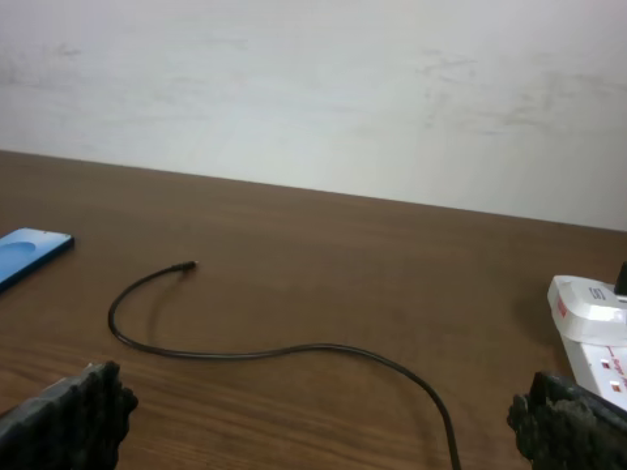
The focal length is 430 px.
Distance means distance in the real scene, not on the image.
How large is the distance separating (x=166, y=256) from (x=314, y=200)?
0.230 metres

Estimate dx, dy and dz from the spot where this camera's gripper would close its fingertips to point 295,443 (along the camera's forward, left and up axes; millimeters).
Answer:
(181, 14, -101)

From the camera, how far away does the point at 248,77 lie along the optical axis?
0.597 metres

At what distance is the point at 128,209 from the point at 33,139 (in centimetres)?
31.7

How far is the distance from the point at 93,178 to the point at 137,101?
0.137m

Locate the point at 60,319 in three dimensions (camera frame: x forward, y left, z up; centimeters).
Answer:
(37.6, 22.0, -7.4)

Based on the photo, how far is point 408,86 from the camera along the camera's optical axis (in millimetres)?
551

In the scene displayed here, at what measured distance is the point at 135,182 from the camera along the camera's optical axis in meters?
0.657

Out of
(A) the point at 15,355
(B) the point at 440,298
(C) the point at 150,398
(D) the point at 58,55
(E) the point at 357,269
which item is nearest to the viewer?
(C) the point at 150,398

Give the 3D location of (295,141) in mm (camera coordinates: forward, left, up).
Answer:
(623, 25, 137)

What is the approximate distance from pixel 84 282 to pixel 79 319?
5.8 centimetres

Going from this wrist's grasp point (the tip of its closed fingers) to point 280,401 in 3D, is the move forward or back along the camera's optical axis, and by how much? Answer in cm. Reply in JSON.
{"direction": "forward", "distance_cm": 21.0}

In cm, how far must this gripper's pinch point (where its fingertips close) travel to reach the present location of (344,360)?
25.5

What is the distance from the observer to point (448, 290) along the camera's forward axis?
0.430 metres

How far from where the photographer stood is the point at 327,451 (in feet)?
0.887

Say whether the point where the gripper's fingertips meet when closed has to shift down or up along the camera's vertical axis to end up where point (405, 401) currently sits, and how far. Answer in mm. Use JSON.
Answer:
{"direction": "down", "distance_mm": 87}

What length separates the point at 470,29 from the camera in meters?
0.503

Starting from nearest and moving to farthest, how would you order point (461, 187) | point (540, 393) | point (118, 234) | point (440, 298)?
point (540, 393), point (440, 298), point (118, 234), point (461, 187)

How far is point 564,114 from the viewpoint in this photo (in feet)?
1.699

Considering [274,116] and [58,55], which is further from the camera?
[58,55]

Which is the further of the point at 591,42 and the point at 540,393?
the point at 591,42

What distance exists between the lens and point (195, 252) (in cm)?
48.0

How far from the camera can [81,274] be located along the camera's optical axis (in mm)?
435

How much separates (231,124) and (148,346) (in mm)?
384

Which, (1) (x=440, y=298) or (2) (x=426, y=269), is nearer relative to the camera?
(1) (x=440, y=298)

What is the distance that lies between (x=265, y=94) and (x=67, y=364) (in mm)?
423

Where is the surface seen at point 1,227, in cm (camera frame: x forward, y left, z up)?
(51.5, 37.2, 0.9)
